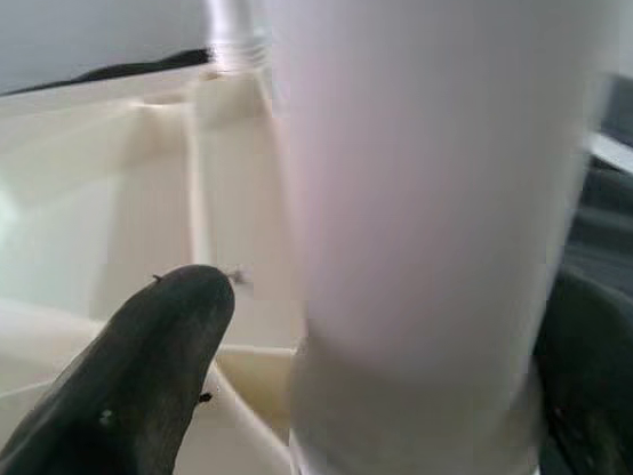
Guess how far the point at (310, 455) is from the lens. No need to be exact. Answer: ~0.08 m
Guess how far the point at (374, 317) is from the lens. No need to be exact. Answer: ~0.06 m
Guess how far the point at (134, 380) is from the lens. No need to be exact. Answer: ~0.06 m
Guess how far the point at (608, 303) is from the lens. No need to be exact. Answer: ~0.07 m
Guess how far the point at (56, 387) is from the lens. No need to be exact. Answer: ~0.06 m
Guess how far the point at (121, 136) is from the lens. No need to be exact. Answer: ~0.27 m
